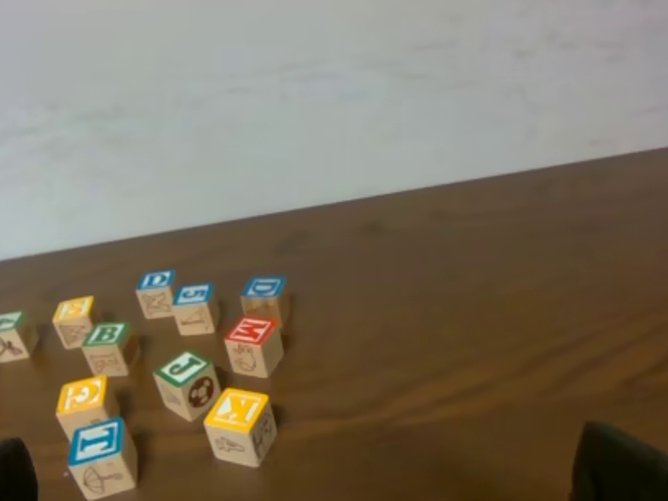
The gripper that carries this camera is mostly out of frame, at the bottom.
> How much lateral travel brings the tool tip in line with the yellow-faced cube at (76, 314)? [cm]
17.8 centimetres to the left
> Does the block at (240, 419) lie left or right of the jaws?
left
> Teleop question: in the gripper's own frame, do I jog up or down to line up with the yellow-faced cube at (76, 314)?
down
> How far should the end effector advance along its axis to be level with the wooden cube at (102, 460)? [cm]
15.4 centimetres
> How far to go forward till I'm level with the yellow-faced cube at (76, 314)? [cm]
31.2 centimetres
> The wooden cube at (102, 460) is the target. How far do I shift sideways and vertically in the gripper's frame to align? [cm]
10.5 centimetres to the left and 13.8 centimetres down
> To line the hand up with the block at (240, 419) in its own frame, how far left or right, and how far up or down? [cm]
3.0 centimetres to the left and 12.3 centimetres down
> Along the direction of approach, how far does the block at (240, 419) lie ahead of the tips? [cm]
17.1 centimetres
